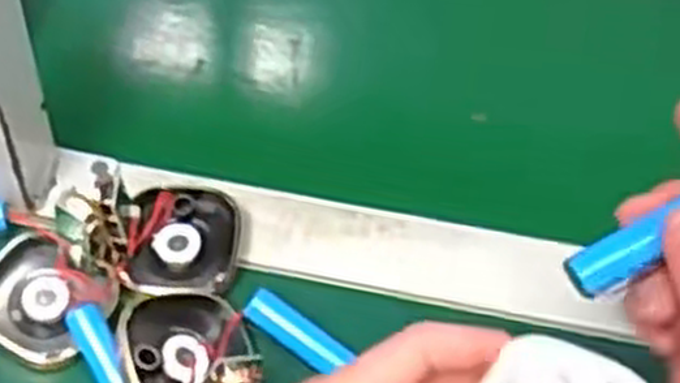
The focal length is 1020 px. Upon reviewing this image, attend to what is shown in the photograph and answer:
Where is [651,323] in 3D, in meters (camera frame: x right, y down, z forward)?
(0.097, 0.041, 0.334)

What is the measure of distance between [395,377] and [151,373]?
0.327 feet

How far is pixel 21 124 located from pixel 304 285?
5.46 inches

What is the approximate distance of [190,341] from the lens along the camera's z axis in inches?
15.71

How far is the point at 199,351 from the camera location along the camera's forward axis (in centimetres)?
39.8

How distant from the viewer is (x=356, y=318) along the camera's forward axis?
434 millimetres

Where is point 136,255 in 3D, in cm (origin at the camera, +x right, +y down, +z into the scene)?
(-8.8, 2.8, 43.2)

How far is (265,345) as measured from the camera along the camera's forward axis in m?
0.41

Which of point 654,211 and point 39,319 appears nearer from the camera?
point 654,211

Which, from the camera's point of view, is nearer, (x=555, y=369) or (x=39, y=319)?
(x=555, y=369)

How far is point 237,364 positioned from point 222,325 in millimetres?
47

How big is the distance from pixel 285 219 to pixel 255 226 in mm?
14

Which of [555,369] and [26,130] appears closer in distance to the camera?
[555,369]

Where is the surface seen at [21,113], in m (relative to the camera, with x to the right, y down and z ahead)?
(-0.133, -0.032, 0.412)

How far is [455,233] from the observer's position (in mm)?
462

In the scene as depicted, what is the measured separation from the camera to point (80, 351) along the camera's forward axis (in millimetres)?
397

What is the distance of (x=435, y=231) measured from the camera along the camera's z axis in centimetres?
46.2

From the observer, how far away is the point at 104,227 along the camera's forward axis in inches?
15.92

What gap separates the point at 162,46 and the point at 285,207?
0.969ft

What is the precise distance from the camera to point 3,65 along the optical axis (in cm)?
37.7

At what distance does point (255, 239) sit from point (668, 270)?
0.19m
